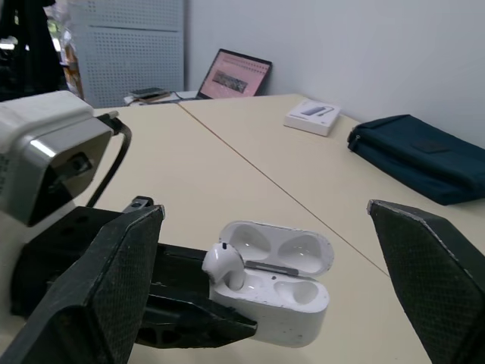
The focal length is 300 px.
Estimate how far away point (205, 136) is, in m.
0.57
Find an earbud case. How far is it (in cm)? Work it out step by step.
Location: (270, 285)
Edges: (205, 273), (328, 294)
Apparent size = sqrt((328 - 205)^2 + (294 - 273)^2) = 125 px
Real size ≈ 5.1 cm
Distance = focal length * real size / apparent size = 300 * 5.1 / 125 = 12.2 cm
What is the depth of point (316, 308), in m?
0.12
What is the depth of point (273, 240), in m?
0.13
